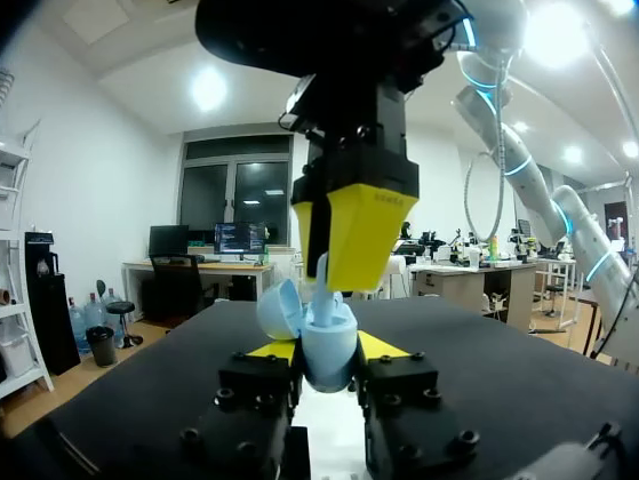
How far from the camera would you say the pale blue earbud case near [328, 351] is? Give it in meters. Answer in JSON.
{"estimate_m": 0.10}
Along the viewing direction, how far away is point [156, 181]? Give it in meters. Answer in JSON.
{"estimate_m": 2.39}
How far does point [471, 258] lie from the point of view of this shot? Give it in meters. Answer in JSON.
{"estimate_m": 1.44}
Depth reading at point [500, 374]? Give it in meters. Answer in JSON.
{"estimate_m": 0.20}
Along the optical axis, what's the offset from point [522, 325] to point [460, 127]? Give it in meters. Answer in JSON.
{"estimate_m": 1.18}
Depth reading at point [166, 113]? Give it in meters. Answer in JSON.
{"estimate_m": 2.04}
how far away is point [297, 152] from the camera in this shot
Give it in meters. Answer in JSON.
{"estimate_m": 2.76}
